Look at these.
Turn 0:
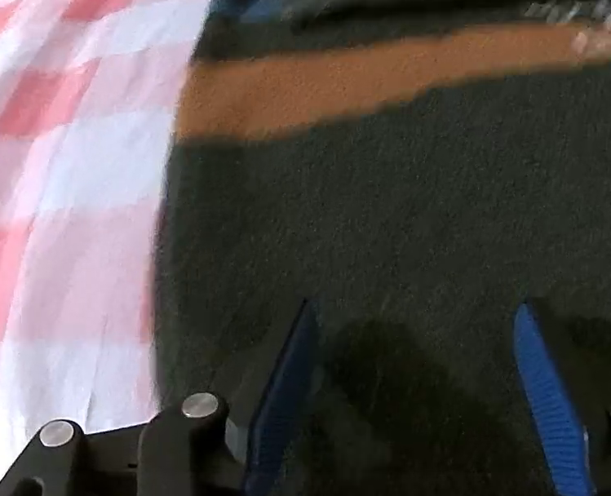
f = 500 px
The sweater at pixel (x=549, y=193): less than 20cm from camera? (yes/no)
yes
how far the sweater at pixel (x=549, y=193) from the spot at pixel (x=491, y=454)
About 9.1cm apart.
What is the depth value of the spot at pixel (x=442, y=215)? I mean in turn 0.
Somewhere near 15.5cm.
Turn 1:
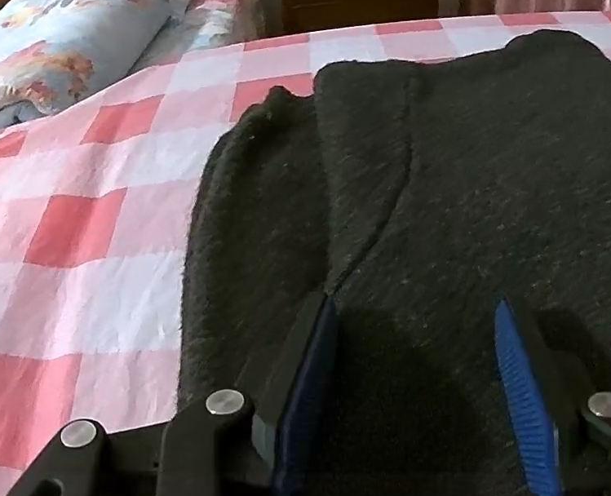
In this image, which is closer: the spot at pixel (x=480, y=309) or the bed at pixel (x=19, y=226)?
The spot at pixel (x=480, y=309) is closer to the camera.
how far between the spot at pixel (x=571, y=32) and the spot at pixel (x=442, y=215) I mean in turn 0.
Around 14.1cm, point to point.
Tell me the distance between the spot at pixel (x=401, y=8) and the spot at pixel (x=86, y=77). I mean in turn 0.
Roughly 17.3cm.
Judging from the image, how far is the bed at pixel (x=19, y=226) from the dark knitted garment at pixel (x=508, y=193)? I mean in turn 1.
My estimate is 27.0cm.
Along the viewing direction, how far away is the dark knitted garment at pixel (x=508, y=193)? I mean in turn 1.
About 16.0cm from the camera.
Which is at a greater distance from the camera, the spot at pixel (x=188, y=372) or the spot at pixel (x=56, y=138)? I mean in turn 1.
The farther one is the spot at pixel (x=56, y=138).
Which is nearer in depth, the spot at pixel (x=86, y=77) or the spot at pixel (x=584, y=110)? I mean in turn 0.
The spot at pixel (x=584, y=110) is nearer.
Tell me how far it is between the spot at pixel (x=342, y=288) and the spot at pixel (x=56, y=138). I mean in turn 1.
It comes to 29.2cm.
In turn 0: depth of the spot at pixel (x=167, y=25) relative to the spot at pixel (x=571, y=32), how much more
The spot at pixel (x=167, y=25) is 5.6cm farther back.
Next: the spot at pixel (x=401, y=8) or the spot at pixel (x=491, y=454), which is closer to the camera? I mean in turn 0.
The spot at pixel (x=491, y=454) is in front.
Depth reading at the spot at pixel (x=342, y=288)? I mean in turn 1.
Depth: 14.4cm.
